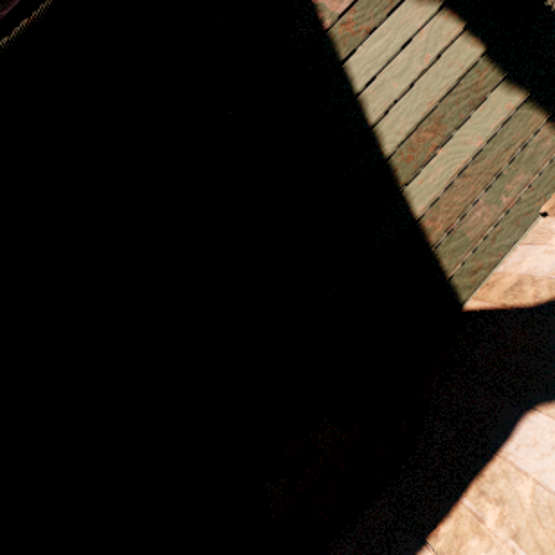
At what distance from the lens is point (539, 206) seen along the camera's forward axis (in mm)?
3873

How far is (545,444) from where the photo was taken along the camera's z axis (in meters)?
2.41

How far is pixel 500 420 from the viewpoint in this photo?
9.00 ft

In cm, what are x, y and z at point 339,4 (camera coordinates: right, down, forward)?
(41, -178, 356)

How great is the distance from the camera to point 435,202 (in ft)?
12.4

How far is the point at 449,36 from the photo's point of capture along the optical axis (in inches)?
145

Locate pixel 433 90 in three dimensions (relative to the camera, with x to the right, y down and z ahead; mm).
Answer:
(1046, -1261, 3700)

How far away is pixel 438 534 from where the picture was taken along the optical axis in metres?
2.55

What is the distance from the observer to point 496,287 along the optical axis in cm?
368

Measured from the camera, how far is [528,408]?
2.64m

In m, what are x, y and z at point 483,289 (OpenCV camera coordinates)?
(1.38, 0.05, 3.80)

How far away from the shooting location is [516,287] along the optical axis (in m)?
3.48
